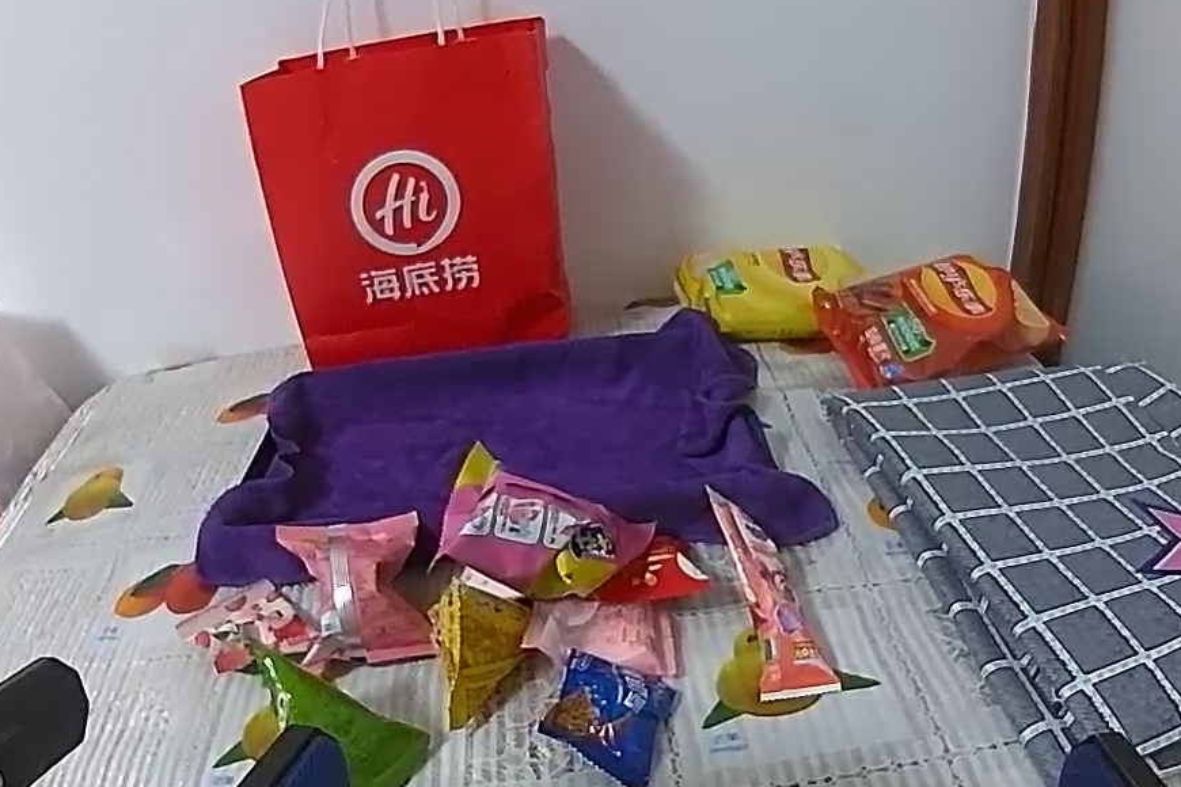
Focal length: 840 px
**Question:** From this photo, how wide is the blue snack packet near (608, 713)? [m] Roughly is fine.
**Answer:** 0.05

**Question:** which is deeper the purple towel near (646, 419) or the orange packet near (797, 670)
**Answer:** purple towel

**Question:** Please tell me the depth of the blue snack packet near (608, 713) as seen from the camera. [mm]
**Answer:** 361

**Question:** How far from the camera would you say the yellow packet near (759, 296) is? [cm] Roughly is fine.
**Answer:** 68

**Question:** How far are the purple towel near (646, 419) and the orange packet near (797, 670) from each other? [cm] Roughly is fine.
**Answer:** 26

